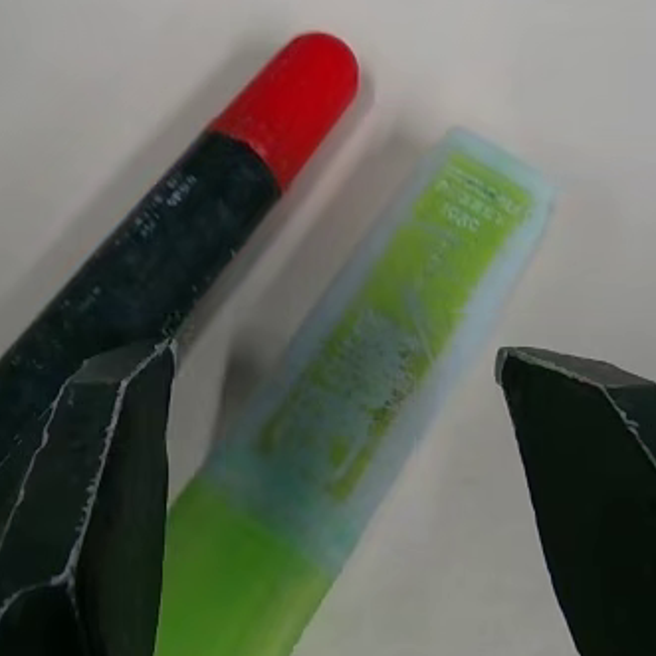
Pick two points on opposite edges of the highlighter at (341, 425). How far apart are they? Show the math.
Actual size ~ 2.5 cm
Edges: (267, 379), (402, 462)
Apparent size = sqrt((402 - 267)**2 + (462 - 379)**2) = 158 px
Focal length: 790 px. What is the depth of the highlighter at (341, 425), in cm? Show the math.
Distance from the camera = focal length * actual size / apparent size = 790 * 2.5 / 158 = 12.5 cm
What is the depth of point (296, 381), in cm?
12.7
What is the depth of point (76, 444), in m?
0.070
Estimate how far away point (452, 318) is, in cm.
13.3
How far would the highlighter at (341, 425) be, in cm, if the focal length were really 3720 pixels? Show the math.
Distance from the camera = focal length * actual size / apparent size = 3720 * 2.5 / 158 = 58.9 cm
